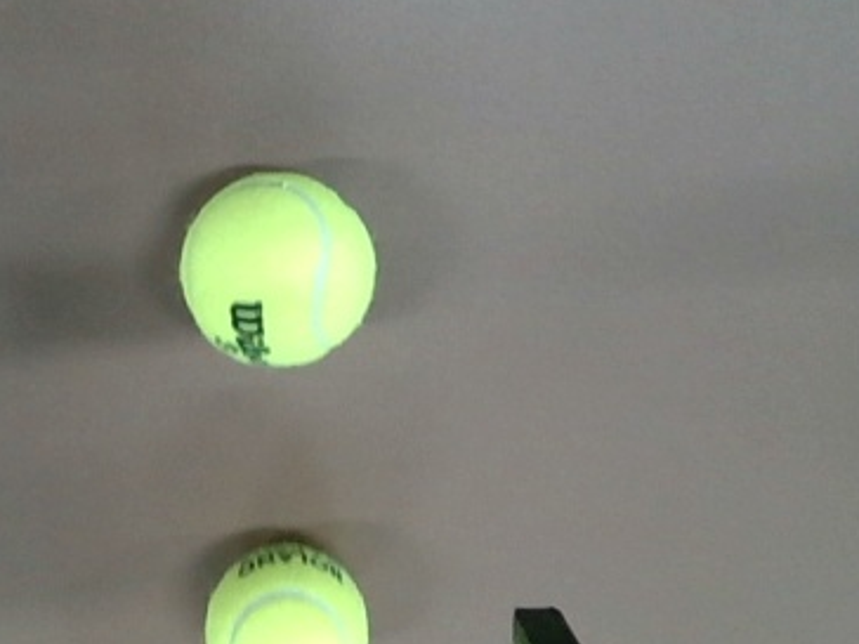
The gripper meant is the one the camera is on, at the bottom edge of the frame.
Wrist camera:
<question>Does the hand's line of travel pass the tennis ball at pixel (x=277, y=265) at a distance of 3.3 cm or less?
1: No
2: Yes</question>
<answer>1</answer>
<question>Robot, how far forward along the approach axis is the tennis ball at pixel (x=277, y=265) from your fingertips?
1: 13.5 cm
2: 7.4 cm</question>
<answer>1</answer>
